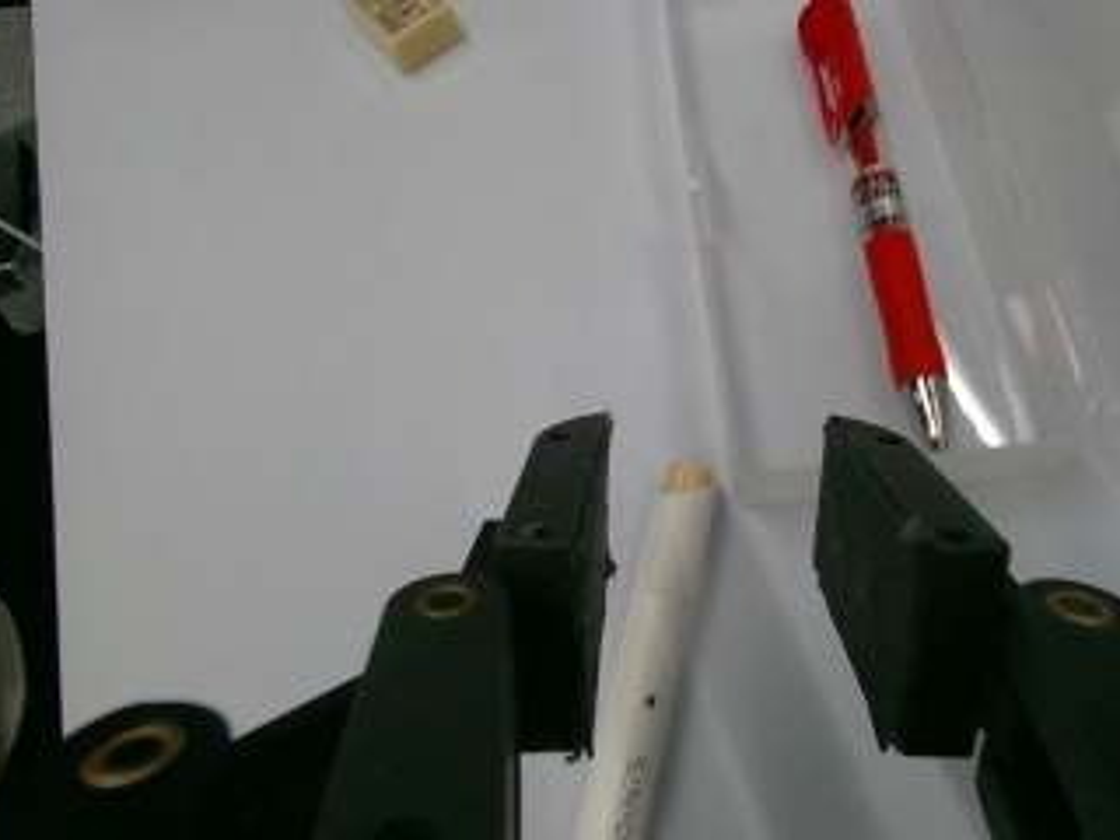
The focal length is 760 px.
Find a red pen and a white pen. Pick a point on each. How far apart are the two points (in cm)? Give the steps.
Red pen: pixel (922, 383), depth: about 16.2 cm
White pen: pixel (659, 621), depth: about 14.8 cm
Difference in the image plane: about 7.3 cm
Depth difference = 16.2 - 14.8 = 1.4 cm
Distance = sqrt(difference in the image plane^2 + depth difference^2) = sqrt(7.3^2 + 1.4^2) = 7.4 cm
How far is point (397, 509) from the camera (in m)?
0.175
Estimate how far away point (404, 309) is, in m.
0.199
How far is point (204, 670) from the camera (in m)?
0.165
